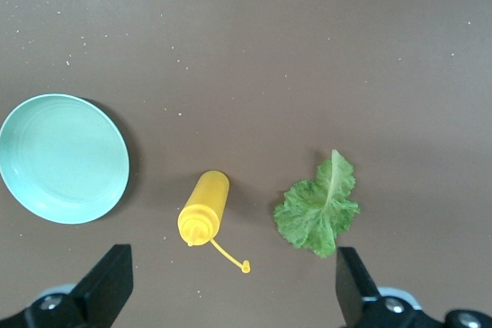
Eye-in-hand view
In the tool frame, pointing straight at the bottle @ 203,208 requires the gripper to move down.
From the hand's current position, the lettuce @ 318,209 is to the right.
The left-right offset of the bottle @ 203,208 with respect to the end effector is 51 mm left.
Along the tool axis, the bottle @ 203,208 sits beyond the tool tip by 221 mm.
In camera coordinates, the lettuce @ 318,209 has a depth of 507 mm.
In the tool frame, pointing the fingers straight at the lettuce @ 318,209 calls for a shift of 99 mm right and 98 mm down.
